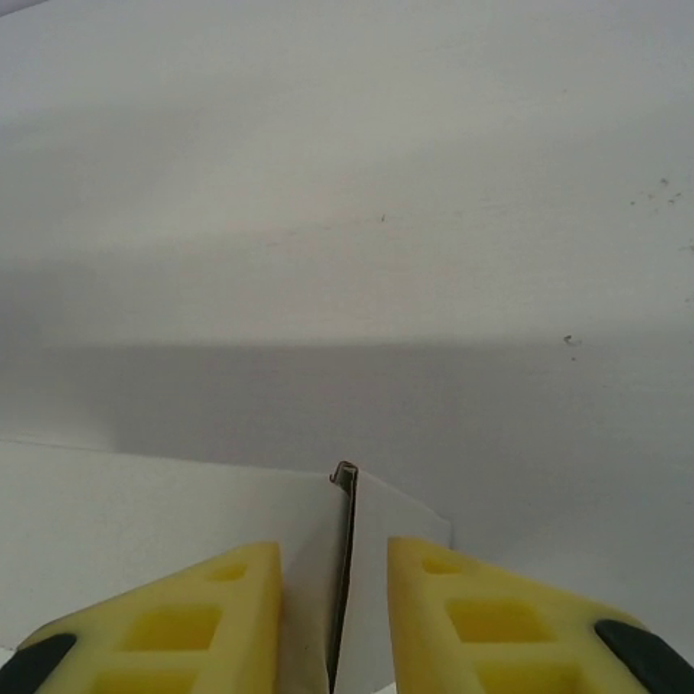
the paper box at <73, 521> lateral offset from jaws: left: 0.057 meters
fingertip plane to the paper box at <73, 521>: 0.027 meters
